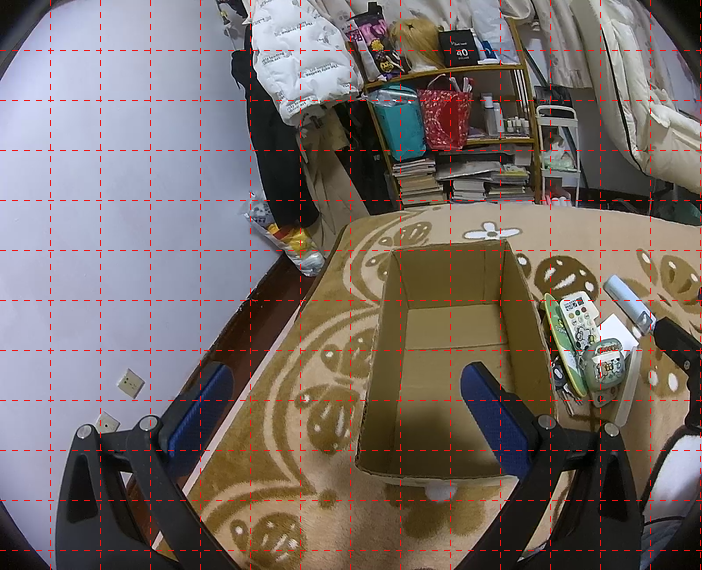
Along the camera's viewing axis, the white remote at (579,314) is 242 mm out.
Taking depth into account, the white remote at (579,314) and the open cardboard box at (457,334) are 172 mm apart.
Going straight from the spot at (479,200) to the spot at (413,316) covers 982 mm.
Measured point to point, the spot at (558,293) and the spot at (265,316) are 1177 mm apart.
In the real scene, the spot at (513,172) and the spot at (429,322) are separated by 1024 mm, point to point.
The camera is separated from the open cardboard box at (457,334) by 328 mm.
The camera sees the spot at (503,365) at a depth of 272 mm.
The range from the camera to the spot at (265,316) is 1247 mm.
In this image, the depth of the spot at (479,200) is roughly 1093 mm.
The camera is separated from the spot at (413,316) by 373 mm.
